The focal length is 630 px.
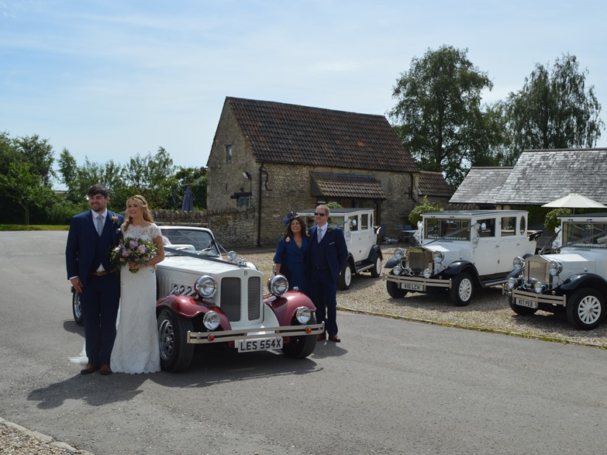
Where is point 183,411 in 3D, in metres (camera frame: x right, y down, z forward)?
(-1.05, 1.61, 5.55)

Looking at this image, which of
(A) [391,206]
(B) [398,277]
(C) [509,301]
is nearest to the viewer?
(C) [509,301]

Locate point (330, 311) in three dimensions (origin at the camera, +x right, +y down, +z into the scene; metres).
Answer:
(0.39, 1.19, 8.93)

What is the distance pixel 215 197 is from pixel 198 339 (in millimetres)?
26981

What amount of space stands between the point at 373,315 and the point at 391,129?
24.5 m

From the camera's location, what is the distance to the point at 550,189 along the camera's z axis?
2800cm

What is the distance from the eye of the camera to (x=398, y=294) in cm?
1400

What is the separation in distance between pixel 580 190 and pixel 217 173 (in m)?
17.5

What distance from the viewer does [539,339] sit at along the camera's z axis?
9605 millimetres

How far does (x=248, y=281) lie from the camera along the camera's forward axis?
24.8ft

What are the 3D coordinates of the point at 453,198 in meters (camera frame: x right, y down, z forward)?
(7.97, -1.53, 33.26)

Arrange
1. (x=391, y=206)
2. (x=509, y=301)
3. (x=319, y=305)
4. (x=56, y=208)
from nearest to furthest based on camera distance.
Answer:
(x=319, y=305)
(x=509, y=301)
(x=391, y=206)
(x=56, y=208)

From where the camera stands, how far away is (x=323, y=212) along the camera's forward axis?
8839mm

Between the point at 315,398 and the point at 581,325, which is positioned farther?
the point at 581,325

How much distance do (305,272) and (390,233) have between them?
77.6ft

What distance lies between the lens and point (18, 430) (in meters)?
4.93

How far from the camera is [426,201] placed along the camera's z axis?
32210 millimetres

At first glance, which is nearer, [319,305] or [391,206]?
[319,305]

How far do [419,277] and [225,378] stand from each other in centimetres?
735

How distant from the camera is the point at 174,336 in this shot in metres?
6.86

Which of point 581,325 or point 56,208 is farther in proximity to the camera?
point 56,208

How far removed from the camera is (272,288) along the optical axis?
7987mm

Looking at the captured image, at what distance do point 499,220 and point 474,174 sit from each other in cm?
2212
